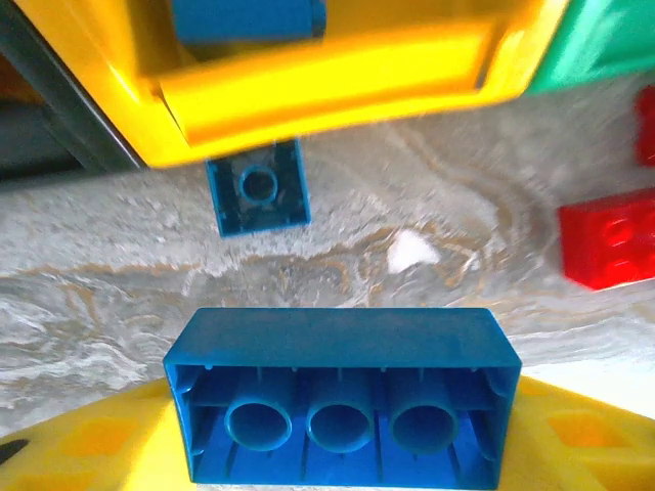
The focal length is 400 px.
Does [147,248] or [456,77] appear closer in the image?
[456,77]

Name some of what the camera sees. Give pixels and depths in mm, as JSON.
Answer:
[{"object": "long blue lego", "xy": [337, 394], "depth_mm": 72}, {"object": "small blue lego", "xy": [258, 189], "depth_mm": 138}, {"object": "yellow container", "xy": [328, 77], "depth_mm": 110}]

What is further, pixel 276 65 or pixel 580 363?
pixel 580 363

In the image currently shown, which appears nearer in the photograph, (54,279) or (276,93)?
(276,93)

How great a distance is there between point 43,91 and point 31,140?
23 millimetres

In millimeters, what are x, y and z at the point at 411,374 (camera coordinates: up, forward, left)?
(-23, 73, -14)

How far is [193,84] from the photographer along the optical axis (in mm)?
104

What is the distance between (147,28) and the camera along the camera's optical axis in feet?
0.370

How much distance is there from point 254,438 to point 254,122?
0.084 m

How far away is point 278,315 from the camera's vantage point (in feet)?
0.276

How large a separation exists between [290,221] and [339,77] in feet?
0.165

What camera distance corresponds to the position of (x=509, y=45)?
10.7 centimetres

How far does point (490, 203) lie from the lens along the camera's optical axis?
0.164 m

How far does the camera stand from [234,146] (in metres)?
0.123

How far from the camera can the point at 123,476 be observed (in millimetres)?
62

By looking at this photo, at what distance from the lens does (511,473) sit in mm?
77

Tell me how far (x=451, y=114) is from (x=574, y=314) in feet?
0.341

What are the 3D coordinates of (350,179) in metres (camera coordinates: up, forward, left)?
(0.026, 0.159, -0.007)
